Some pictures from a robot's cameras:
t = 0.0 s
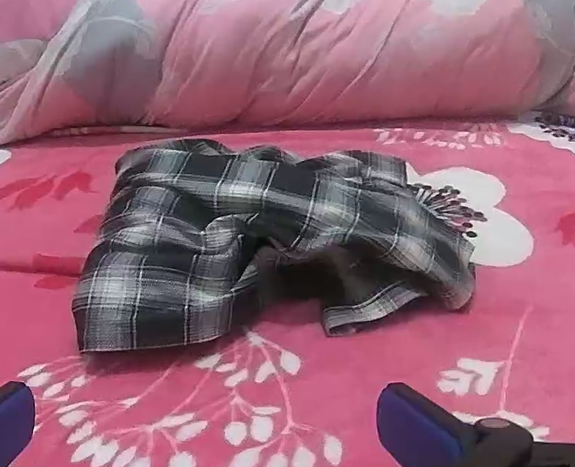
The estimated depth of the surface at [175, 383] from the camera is 12 in.
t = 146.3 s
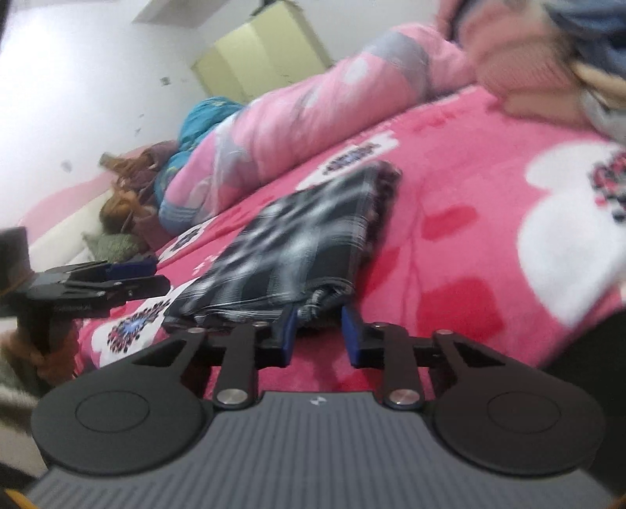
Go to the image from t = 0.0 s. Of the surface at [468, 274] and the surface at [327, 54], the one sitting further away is the surface at [327, 54].
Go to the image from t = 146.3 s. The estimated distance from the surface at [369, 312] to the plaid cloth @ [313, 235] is 3 in.
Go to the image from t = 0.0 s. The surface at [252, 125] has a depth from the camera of 26 in.
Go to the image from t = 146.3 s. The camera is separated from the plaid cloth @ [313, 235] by 9 in.
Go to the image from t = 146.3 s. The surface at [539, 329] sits 4 in from the camera.
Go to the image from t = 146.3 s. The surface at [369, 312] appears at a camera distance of 7 in.
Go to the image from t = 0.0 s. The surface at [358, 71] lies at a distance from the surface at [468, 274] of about 14 in.
